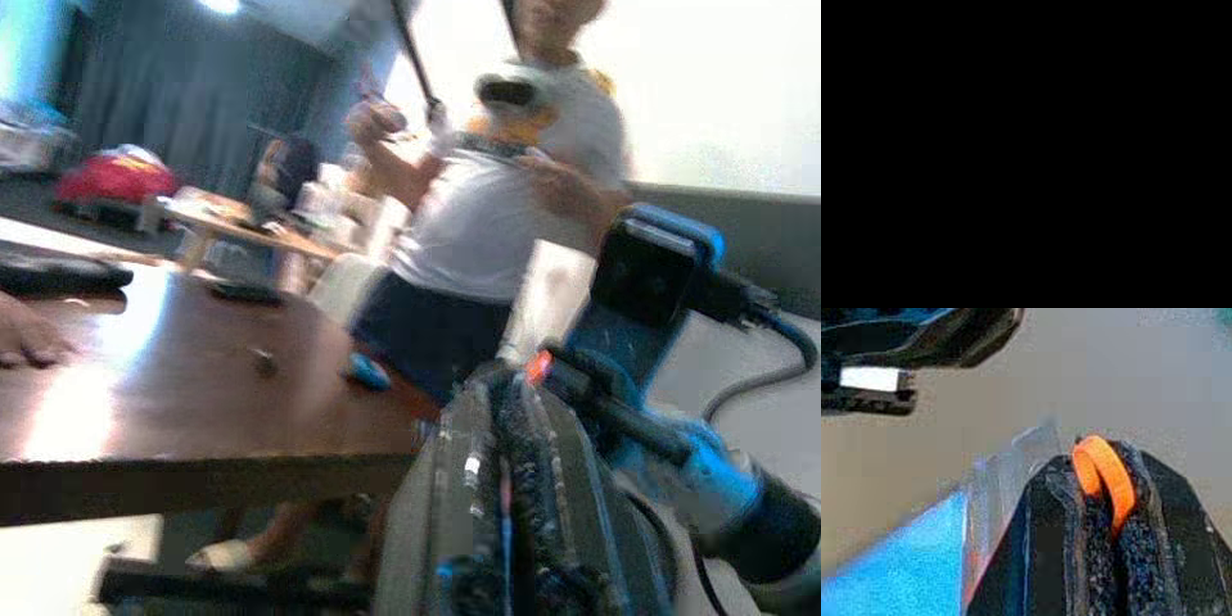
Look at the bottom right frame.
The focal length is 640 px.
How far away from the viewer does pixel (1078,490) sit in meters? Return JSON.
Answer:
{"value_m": 0.089}
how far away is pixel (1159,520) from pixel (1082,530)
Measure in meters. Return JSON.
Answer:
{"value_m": 0.011}
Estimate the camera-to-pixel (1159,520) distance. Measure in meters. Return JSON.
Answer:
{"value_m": 0.085}
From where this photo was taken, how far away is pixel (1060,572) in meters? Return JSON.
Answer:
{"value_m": 0.076}
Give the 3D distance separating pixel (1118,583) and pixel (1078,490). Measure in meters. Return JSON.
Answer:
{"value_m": 0.015}
